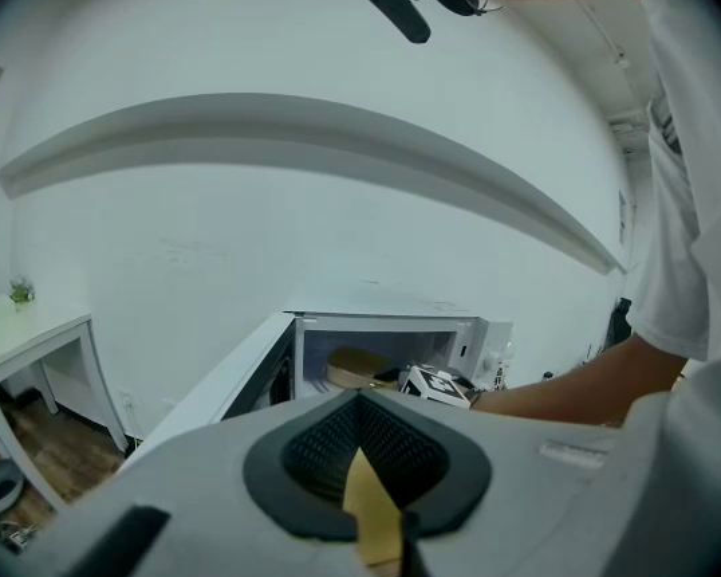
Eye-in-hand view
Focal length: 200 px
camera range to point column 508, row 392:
23 centimeters
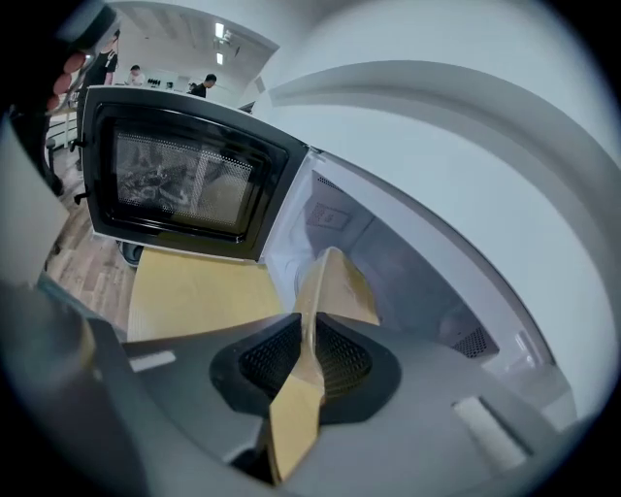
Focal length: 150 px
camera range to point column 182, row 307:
17 centimeters
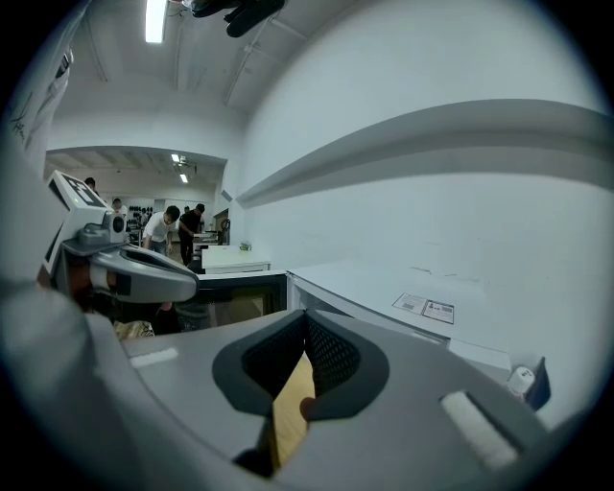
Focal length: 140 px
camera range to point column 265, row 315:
36 centimeters
